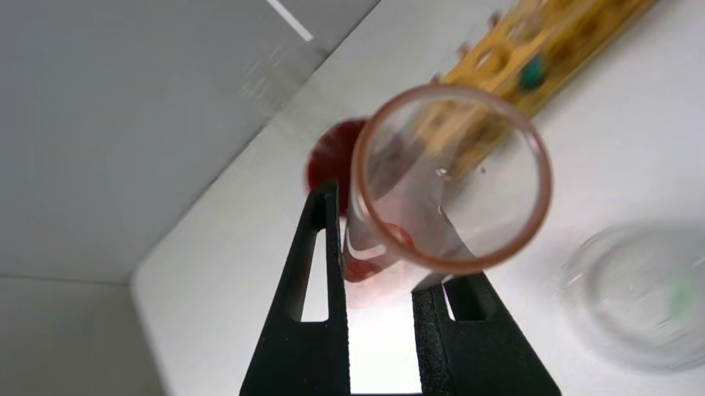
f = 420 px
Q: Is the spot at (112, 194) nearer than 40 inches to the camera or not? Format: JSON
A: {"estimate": true}
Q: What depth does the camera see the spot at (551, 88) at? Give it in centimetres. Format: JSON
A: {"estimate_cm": 34.5}
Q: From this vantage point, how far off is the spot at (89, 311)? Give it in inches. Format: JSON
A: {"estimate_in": 22.6}
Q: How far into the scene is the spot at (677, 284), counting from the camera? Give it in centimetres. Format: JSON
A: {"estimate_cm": 28.3}
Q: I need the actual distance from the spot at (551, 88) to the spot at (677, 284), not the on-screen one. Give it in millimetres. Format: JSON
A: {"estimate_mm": 169}
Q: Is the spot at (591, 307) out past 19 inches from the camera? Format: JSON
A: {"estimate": false}
